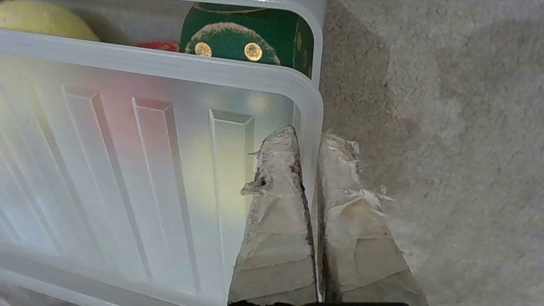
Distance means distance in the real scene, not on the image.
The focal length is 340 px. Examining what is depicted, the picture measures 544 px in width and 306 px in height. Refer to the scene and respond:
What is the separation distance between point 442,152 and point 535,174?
0.05 meters

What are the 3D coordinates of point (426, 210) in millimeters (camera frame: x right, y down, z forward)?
(100, 37, 217)

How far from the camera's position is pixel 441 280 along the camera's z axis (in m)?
0.25

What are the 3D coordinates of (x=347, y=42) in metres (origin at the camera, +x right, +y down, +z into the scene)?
(0.038, -0.056, 0.173)

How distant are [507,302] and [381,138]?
167mm

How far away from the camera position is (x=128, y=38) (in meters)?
0.21

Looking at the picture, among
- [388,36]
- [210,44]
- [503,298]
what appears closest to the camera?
[210,44]

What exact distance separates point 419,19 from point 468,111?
0.06 metres

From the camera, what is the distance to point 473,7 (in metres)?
0.15

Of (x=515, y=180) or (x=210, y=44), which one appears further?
(x=515, y=180)

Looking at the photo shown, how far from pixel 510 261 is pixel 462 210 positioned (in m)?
0.06

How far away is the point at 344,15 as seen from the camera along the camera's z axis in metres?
0.17

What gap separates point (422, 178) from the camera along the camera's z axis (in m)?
0.21

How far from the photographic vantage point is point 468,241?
0.730ft

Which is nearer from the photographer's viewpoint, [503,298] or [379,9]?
[379,9]

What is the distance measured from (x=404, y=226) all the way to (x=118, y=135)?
7.40 inches

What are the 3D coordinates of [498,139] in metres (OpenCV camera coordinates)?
(0.122, -0.007, 0.181)

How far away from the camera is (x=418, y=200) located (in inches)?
8.46

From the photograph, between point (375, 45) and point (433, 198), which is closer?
point (375, 45)

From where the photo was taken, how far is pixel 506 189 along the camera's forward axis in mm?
195

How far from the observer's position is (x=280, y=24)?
0.14 m

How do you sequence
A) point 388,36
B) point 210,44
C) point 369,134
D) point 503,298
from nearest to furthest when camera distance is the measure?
point 210,44, point 388,36, point 369,134, point 503,298

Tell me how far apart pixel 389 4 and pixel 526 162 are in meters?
0.12
